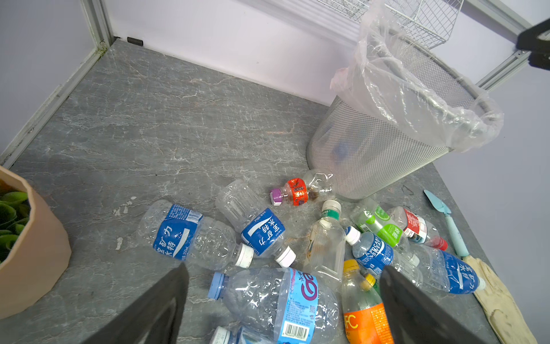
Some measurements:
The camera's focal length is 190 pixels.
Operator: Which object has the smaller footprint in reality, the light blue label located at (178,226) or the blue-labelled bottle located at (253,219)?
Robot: the light blue label
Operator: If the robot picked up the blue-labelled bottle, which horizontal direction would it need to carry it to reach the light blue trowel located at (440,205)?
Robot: right
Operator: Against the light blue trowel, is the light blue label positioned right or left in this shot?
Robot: left
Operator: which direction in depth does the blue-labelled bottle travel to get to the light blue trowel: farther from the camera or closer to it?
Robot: farther
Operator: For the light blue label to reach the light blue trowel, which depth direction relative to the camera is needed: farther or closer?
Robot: farther
